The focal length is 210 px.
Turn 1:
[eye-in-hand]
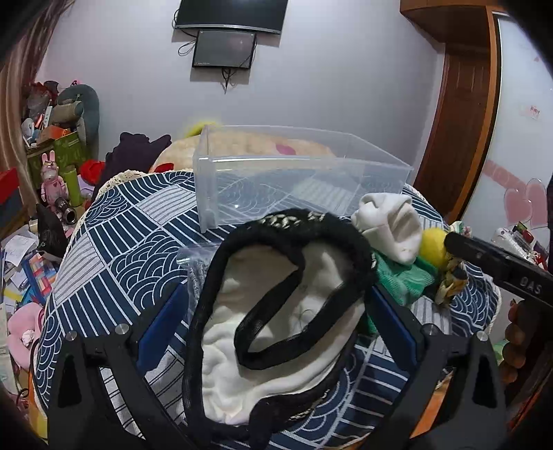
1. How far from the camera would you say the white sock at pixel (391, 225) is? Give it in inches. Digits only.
6.1
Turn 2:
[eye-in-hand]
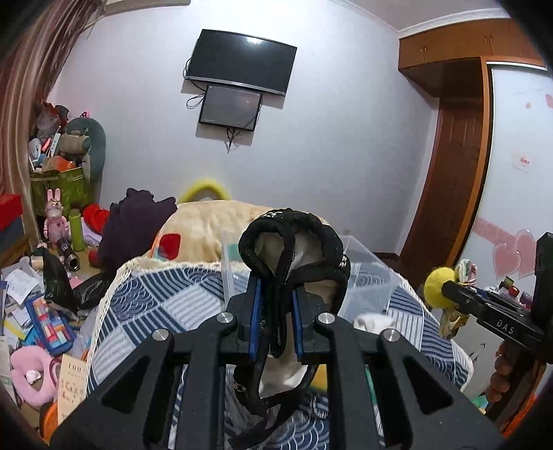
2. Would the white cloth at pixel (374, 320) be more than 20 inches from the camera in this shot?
no
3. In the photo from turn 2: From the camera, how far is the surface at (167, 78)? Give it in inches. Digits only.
43.9
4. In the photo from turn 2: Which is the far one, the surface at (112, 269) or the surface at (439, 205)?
surface at (439, 205)
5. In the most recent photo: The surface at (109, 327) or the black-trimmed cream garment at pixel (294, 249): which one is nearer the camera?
black-trimmed cream garment at pixel (294, 249)
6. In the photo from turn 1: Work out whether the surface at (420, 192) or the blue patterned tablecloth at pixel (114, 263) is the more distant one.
surface at (420, 192)
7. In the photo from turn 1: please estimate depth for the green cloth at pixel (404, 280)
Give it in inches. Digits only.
5.5
